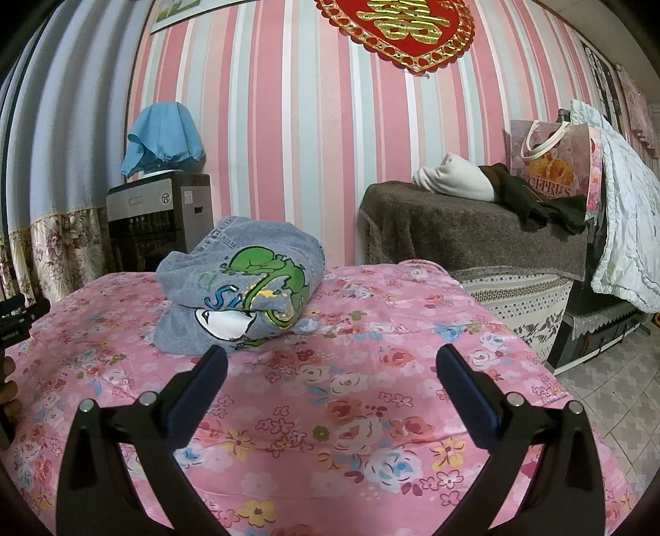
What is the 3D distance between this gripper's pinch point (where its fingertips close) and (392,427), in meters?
0.108

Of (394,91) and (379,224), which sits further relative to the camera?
(394,91)

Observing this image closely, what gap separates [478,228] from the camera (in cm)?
54.5

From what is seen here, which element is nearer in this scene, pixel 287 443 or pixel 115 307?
pixel 287 443

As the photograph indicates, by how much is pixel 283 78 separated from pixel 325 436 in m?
1.166

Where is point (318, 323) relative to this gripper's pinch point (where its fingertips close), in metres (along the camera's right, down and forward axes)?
(-0.018, 0.037, 0.223)

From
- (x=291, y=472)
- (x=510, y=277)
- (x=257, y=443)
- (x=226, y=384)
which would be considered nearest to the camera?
(x=291, y=472)

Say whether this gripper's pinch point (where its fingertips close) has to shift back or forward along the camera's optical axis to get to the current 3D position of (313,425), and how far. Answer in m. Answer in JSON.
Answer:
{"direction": "forward", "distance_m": 0.051}

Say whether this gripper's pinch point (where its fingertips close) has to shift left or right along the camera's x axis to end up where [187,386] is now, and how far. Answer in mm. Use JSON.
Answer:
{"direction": "left", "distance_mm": 50}

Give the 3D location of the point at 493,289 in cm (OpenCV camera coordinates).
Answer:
(44.6, 5.1, 59.5)

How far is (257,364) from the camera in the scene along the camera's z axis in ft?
0.854

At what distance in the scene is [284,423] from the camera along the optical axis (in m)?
0.182

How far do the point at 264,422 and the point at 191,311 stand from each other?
0.537 feet

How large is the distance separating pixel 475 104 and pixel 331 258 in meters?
1.022

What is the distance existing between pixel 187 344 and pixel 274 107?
98.0 cm

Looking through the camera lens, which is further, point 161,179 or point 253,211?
point 253,211

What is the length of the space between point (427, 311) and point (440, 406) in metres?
0.191

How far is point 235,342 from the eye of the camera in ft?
0.871

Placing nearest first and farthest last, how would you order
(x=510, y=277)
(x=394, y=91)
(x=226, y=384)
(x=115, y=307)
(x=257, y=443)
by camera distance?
(x=257, y=443) → (x=226, y=384) → (x=115, y=307) → (x=510, y=277) → (x=394, y=91)

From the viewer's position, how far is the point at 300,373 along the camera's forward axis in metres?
0.248

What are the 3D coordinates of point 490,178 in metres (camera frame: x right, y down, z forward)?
(0.512, -0.297, 0.659)

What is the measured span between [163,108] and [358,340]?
3.400 ft

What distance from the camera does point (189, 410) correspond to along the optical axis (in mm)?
67

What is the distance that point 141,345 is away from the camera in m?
0.280

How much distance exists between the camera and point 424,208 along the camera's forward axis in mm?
566

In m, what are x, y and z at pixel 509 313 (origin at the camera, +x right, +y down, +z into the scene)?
(0.549, 0.129, 0.632)

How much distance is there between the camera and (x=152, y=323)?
346 mm
